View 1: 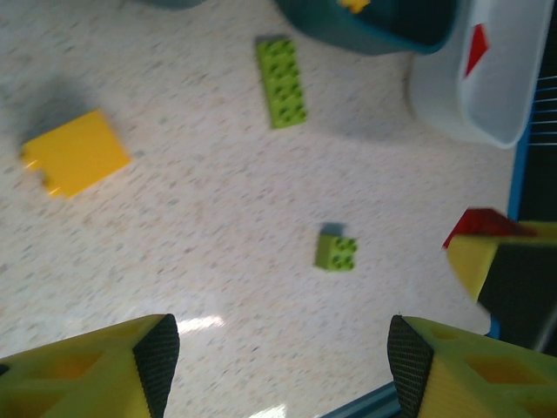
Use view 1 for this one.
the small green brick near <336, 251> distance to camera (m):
0.30
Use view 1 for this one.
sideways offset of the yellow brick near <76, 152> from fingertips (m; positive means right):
-0.10
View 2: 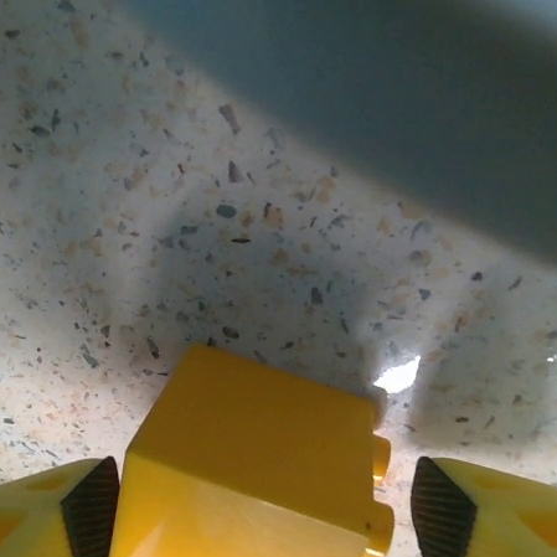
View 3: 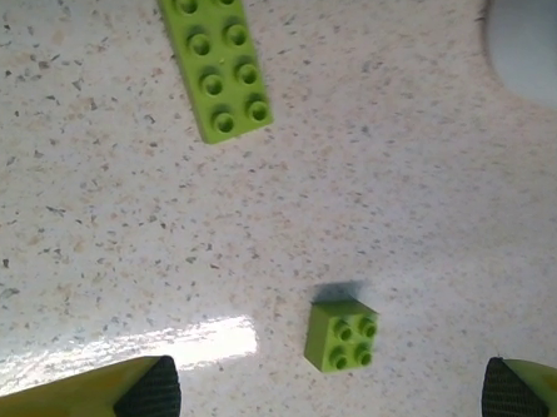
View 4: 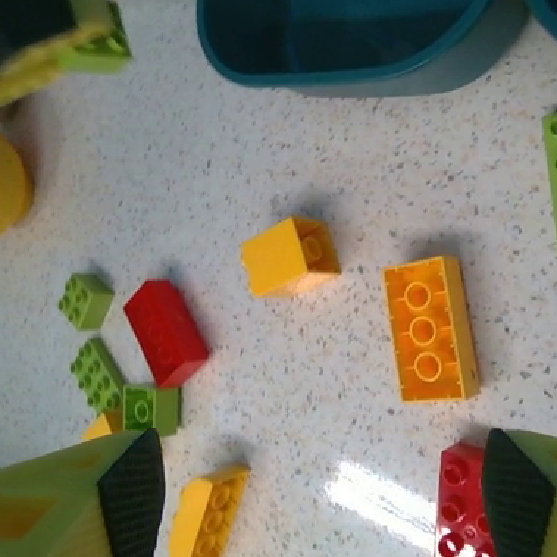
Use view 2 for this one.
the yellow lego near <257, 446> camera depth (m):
0.08
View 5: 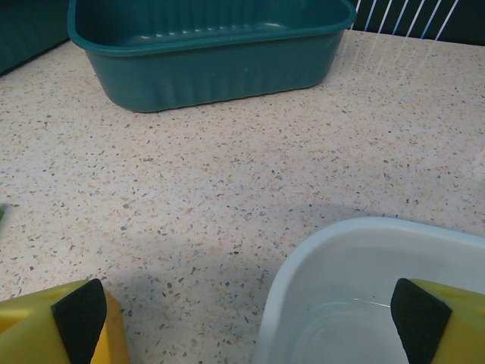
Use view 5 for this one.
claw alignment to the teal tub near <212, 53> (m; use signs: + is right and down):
(-0.03, -0.06)
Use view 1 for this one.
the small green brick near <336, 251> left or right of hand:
right
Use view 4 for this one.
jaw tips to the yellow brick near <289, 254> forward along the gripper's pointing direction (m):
0.19
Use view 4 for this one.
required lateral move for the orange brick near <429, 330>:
right
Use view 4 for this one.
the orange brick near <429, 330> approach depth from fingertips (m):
0.15
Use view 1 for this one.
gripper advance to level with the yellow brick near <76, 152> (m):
0.09
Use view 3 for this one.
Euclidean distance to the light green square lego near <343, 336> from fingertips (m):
0.16
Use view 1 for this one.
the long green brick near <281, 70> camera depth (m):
0.26
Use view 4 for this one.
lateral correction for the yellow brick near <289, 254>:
left
